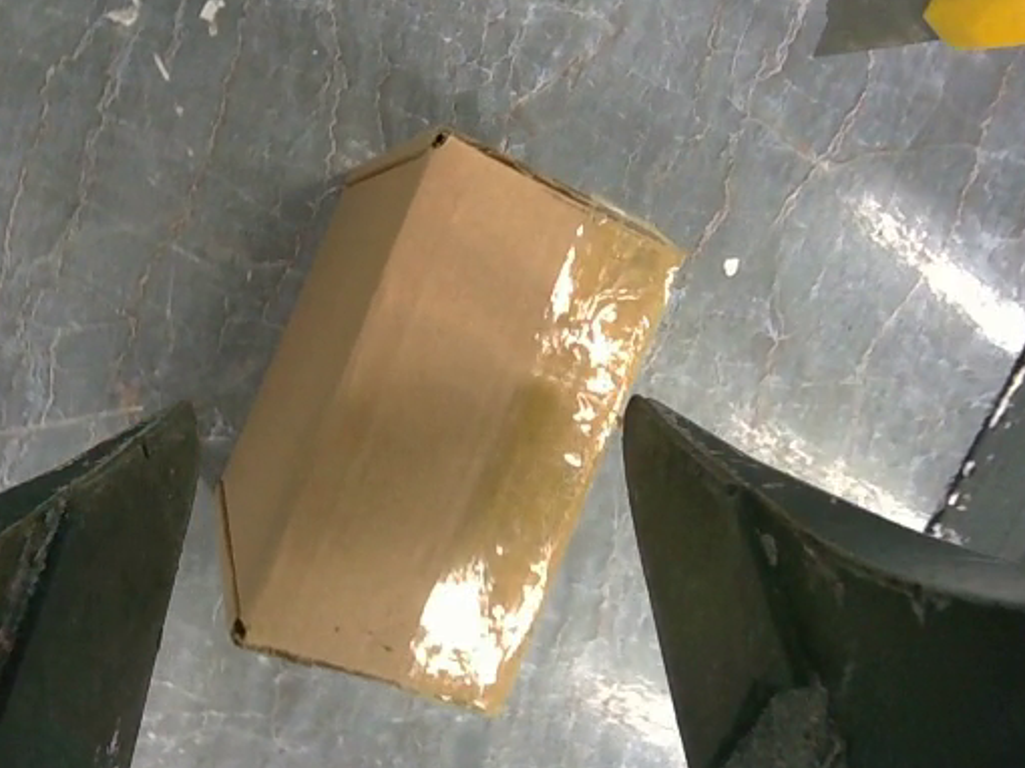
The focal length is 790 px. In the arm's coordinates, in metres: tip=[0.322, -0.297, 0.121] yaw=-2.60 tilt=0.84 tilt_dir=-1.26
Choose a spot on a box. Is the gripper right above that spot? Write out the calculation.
Box: pixel (481, 304)
Spot straight below the gripper: (398, 417)
Gap right in the image ≈ 0.017 m
Gap up in the image ≈ 0.022 m
Image right, in the arm's axes = (cos(yaw), sin(yaw)) = (cos(-2.60), sin(-2.60)) = (-0.857, -0.516)
Image up, in the arm's axes = (-sin(yaw), cos(yaw)) = (0.516, -0.857)
Move = gap right × image right + gap up × image up = 0.017 × (-0.857, -0.516) + 0.022 × (0.516, -0.857) = (-0.003, -0.028) m
New position = tip + move = (0.322, -0.297) + (-0.003, -0.028) = (0.319, -0.325) m
Length of the move = √((-0.003)² + (-0.028)²) = 0.028 m
Lined up (within 0.02 m)? 0.028 ≥ 0.02, so no
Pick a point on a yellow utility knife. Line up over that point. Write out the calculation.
Yellow utility knife: pixel (991, 3)
Spot straight below the gripper: (398, 417)
Gap right in the image ≈ 0.082 m
Gap up in the image ≈ 0.070 m
Image right, in the arm's axes = (cos(yaw), sin(yaw)) = (cos(-2.60), sin(-2.60)) = (-0.857, -0.516)
Image up, in the arm's axes = (-sin(yaw), cos(yaw)) = (0.516, -0.857)
Move = gap right × image right + gap up × image up = 0.082 × (-0.857, -0.516) + 0.070 × (0.516, -0.857) = (-0.034, -0.102) m
New position = tip + move = (0.322, -0.297) + (-0.034, -0.102) = (0.288, -0.399) m
Length of the move = √((-0.034)² + (-0.102)²) = 0.108 m
Already lined up (within 0.02 m)? 0.108 ≥ 0.02, so no
